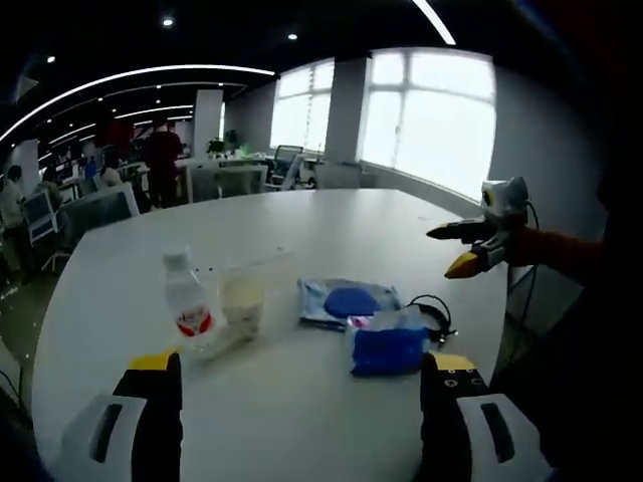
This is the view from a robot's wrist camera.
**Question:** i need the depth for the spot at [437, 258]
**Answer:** ~23.6 inches

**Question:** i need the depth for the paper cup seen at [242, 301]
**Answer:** ~11.5 inches

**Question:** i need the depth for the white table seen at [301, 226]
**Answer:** ~28.1 inches

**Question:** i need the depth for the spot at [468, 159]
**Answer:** ~65.8 inches

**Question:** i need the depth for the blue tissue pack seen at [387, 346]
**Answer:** ~11.4 inches

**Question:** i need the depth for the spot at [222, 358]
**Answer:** ~11.3 inches

